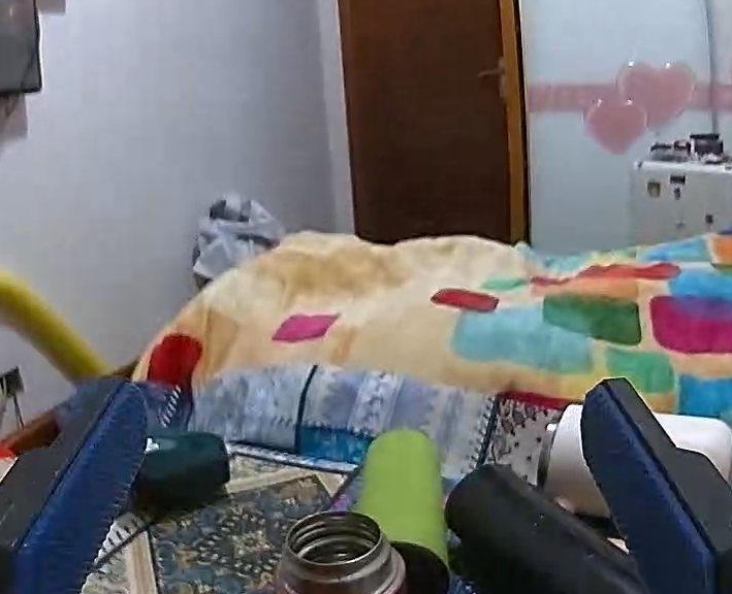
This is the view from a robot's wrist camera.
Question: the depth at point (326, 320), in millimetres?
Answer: 903 mm

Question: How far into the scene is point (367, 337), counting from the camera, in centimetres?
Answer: 82.1 cm

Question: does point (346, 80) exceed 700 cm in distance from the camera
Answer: no

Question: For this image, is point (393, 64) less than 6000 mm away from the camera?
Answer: yes

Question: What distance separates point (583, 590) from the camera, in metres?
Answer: 0.309 m

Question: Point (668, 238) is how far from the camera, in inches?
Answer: 68.7 in

